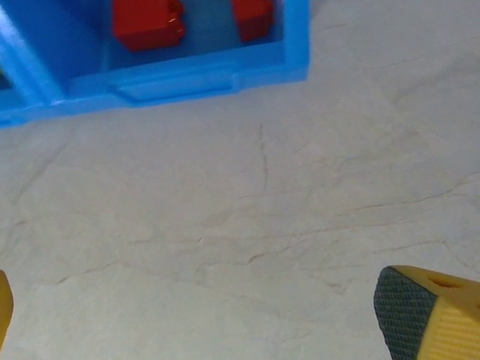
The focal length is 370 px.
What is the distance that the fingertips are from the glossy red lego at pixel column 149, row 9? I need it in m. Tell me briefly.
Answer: Approximately 0.194 m.
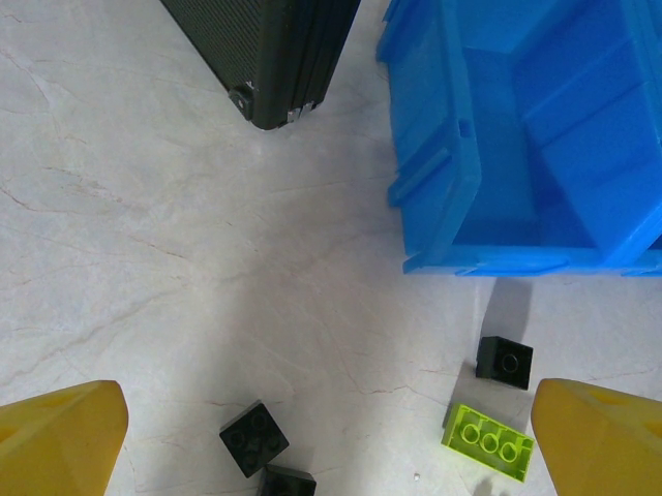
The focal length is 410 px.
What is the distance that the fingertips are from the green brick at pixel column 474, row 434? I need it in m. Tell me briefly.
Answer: Approximately 0.242 m.
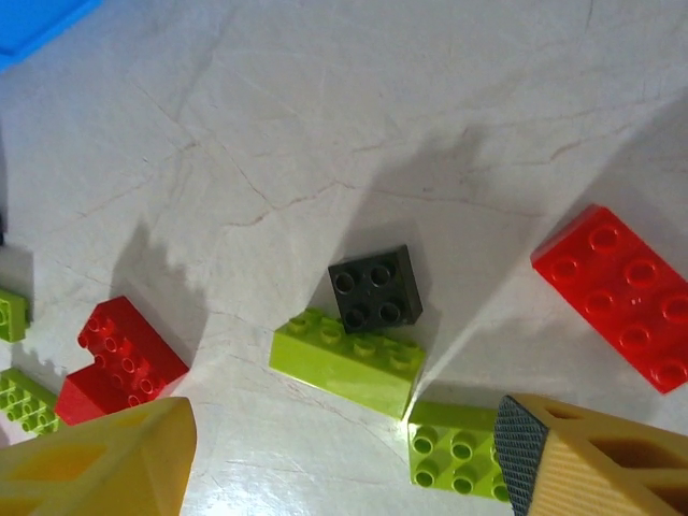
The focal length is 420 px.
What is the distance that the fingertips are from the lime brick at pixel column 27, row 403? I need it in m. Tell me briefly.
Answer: Approximately 0.315 m.
